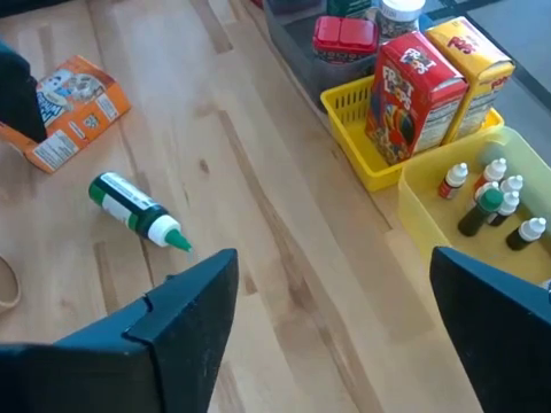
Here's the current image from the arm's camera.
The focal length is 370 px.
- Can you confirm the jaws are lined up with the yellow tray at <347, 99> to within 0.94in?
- no
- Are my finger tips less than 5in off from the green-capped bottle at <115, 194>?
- no
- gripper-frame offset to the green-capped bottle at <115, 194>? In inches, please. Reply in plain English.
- The TCP reaches the green-capped bottle at <115, 194> after a tool-frame translation of 7.6in to the left, 2.3in down and 9.3in forward.
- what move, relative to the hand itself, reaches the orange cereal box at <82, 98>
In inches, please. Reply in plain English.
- Looks like 10.0in to the left, 0.9in up and 12.4in forward.
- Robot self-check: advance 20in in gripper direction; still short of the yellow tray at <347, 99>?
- no
